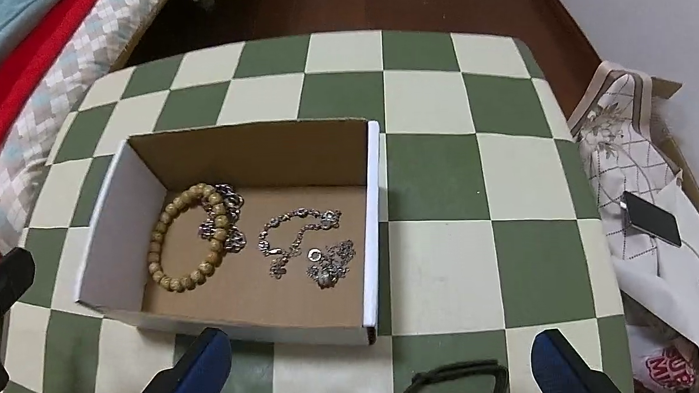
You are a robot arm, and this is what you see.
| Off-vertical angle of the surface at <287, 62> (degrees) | 90 |
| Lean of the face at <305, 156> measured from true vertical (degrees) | 4 |
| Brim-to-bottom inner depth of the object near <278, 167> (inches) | 2.8 |
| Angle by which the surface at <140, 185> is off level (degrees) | 89 |
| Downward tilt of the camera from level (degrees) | 60 |
